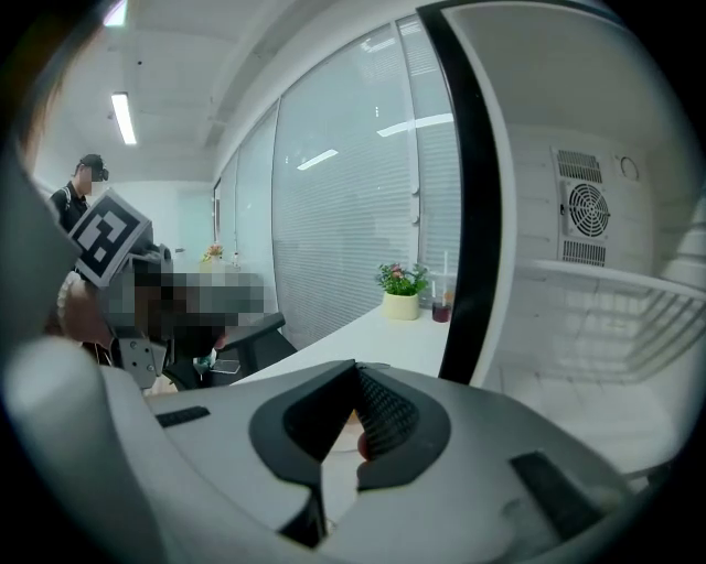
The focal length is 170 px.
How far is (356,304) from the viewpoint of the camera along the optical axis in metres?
0.80

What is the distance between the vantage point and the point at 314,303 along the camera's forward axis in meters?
1.00

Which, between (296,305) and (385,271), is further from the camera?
(296,305)

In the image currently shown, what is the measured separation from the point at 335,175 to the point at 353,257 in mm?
421

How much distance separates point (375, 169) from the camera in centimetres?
61.5

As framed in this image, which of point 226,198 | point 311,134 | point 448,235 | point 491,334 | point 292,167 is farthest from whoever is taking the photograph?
point 226,198

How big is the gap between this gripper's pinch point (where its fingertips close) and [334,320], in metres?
0.83

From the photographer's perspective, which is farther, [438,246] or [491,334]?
[438,246]

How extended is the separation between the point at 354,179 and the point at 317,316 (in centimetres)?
79.8

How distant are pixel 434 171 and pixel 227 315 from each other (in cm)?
66.9

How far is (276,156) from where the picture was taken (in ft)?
3.42

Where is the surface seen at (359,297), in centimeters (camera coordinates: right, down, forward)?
(2.4, 9.1, 78.4)

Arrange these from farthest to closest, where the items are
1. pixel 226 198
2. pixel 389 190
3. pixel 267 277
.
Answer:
pixel 226 198
pixel 267 277
pixel 389 190

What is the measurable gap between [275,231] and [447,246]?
3.788ft

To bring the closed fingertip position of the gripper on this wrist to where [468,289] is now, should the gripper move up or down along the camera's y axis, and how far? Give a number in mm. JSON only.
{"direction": "up", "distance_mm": 47}

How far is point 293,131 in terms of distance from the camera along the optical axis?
883 mm

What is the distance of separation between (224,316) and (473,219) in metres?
0.19

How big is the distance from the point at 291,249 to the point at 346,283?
0.50m

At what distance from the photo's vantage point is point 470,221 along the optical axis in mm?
75

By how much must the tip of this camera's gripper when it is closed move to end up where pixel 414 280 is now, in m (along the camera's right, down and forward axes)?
(0.190, -0.048, 0.382)

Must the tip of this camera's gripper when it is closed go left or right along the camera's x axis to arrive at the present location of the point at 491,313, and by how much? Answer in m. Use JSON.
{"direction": "right", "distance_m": 0.081}

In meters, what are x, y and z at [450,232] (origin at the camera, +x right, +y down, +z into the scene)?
(0.323, -0.154, 0.501)

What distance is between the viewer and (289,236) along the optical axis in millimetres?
1060

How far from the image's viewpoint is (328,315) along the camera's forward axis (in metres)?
0.95

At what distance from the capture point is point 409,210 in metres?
0.57

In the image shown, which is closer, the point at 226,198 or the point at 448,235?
the point at 448,235

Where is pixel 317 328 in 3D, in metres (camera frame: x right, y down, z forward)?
(-0.237, 0.323, 1.034)
